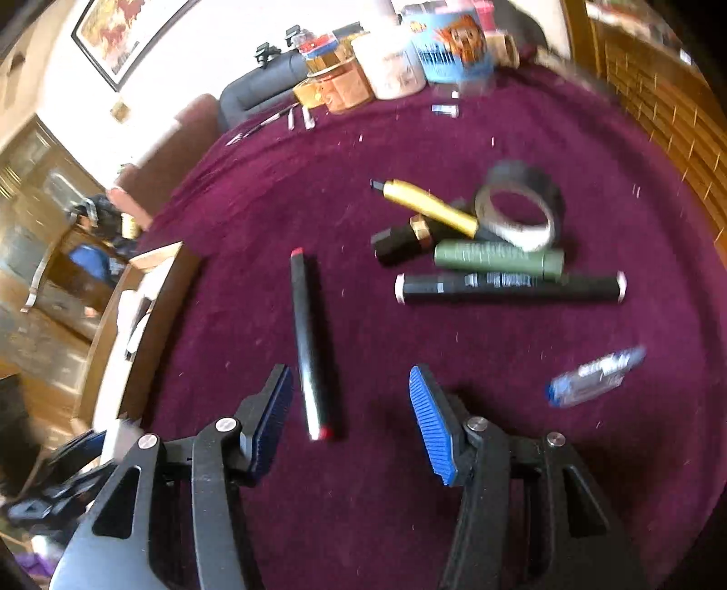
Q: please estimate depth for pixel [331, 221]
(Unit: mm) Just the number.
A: 245
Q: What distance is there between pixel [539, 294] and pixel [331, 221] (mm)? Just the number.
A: 181
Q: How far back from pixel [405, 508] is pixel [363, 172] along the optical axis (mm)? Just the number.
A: 152
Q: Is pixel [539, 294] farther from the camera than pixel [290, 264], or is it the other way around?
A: pixel [290, 264]
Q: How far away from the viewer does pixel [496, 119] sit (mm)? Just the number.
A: 227
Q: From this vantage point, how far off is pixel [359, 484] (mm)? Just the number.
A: 131
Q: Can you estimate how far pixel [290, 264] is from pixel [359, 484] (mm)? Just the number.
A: 169
